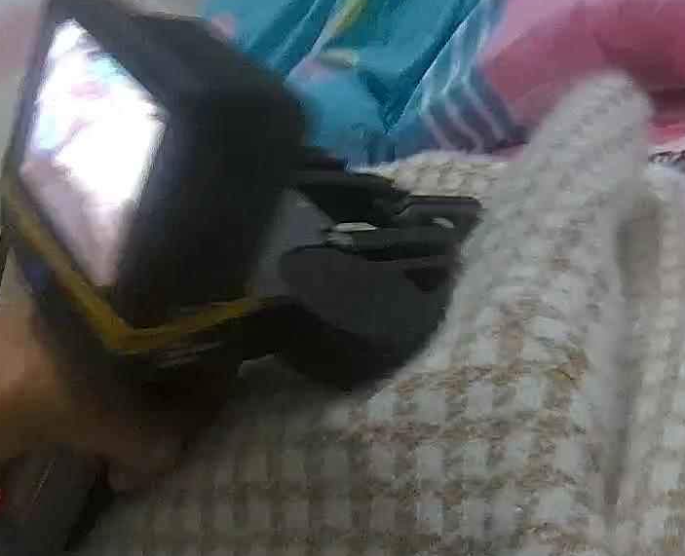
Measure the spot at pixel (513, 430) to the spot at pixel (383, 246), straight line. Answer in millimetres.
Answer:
89
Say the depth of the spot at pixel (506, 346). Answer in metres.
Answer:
0.169
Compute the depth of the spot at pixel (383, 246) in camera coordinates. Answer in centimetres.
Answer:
22.7
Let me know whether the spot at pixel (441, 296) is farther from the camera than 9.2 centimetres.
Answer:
Yes.
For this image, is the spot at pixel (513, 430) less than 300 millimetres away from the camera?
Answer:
Yes.
